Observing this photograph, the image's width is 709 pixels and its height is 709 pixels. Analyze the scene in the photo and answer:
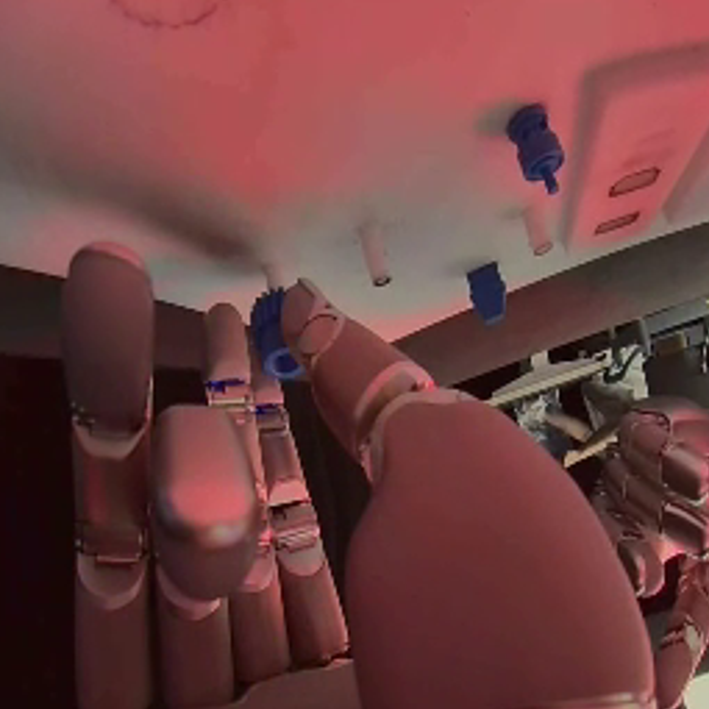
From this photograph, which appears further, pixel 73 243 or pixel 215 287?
pixel 215 287

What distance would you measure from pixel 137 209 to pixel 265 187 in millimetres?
36

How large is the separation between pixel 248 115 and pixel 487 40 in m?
0.057

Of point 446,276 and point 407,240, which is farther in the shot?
point 446,276

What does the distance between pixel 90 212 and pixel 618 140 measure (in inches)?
6.34

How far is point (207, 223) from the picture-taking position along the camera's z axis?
11.0cm

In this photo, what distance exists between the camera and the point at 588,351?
1448 mm

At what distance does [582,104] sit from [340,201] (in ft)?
0.268

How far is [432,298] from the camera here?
23.3 centimetres

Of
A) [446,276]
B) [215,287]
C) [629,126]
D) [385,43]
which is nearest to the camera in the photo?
[385,43]

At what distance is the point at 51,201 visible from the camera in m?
0.075

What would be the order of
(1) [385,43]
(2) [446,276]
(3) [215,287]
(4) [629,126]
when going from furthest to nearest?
1. (2) [446,276]
2. (3) [215,287]
3. (4) [629,126]
4. (1) [385,43]

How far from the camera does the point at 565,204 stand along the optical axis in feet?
0.501

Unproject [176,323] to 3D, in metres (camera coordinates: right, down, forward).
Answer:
(-0.084, -0.014, 0.168)

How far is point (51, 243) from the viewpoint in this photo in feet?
0.283

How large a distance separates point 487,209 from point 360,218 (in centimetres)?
5.6

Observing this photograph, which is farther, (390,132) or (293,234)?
(293,234)

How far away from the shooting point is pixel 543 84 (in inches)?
3.59

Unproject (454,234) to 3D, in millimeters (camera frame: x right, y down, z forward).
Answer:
(44, -44, 165)

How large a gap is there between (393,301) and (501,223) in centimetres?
7.5

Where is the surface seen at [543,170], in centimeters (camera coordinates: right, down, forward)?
(5.5, -4.6, 10.1)

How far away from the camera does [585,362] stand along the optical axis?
1367mm

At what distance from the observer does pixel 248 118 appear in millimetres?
82
